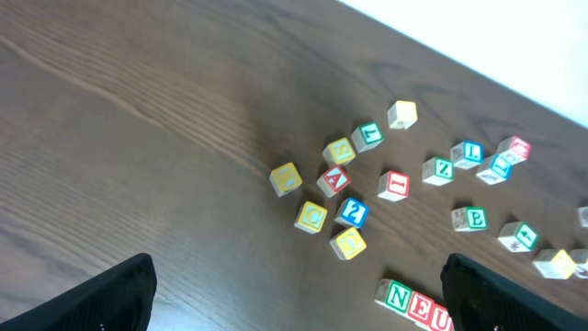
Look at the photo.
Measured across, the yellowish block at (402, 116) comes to 41 mm.
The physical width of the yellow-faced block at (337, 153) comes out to 38 mm.
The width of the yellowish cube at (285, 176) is 36 mm.
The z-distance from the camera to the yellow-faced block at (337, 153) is 399 mm.
